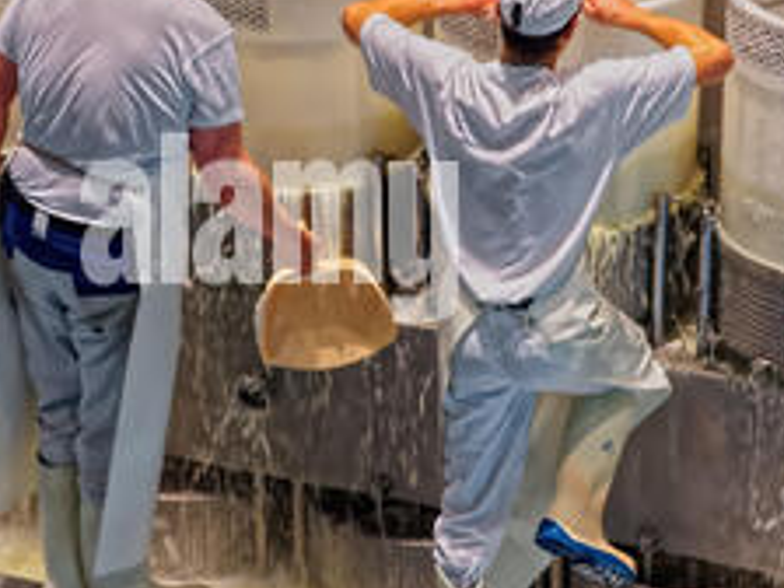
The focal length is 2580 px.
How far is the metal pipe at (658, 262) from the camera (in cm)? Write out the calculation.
Endpoints: (661, 198), (656, 346)
Real size ~ 26.9 cm
Size in the image = sqrt((661 - 656)**2 + (346 - 198)**2) = 148 px
Distance from the camera = focal length * real size / size in the image = 2580 * 26.9 / 148 = 468.9 cm
